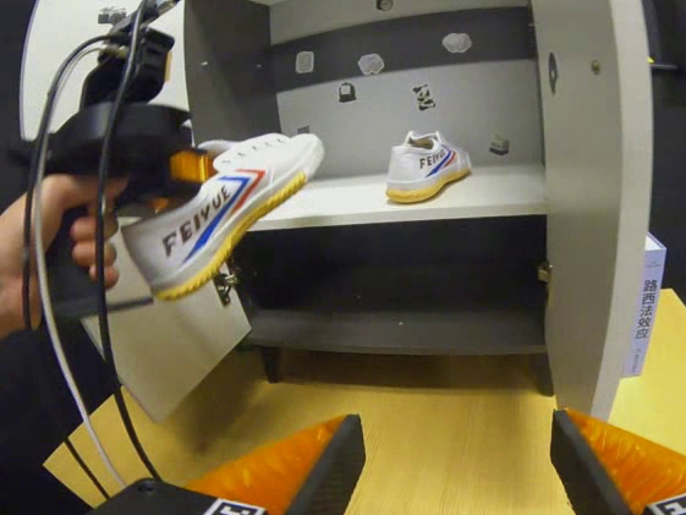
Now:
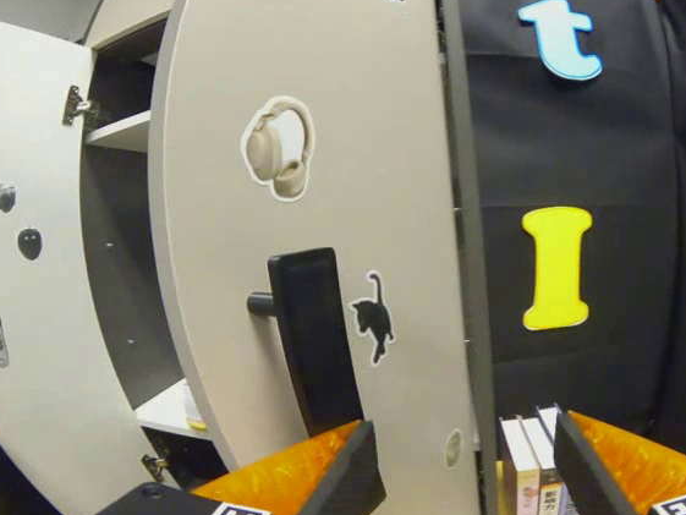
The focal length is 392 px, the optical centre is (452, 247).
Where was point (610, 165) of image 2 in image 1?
[673, 28]
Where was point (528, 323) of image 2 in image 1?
hidden
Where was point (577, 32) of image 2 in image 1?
out of view
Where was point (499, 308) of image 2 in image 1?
hidden
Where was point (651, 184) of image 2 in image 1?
out of view
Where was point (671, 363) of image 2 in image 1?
out of view
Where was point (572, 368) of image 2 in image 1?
hidden
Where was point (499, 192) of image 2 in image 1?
hidden
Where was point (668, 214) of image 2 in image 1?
out of view
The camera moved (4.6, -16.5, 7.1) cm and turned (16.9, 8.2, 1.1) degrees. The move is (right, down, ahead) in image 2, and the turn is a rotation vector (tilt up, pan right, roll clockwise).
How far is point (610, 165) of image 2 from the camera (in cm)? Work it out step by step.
In image 1: (673, 28)
Lens distortion: too large to triangulate
Depth ~ 86.8 cm
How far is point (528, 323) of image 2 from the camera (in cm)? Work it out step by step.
In image 1: hidden, so can't triangulate
Depth ~ 86.3 cm
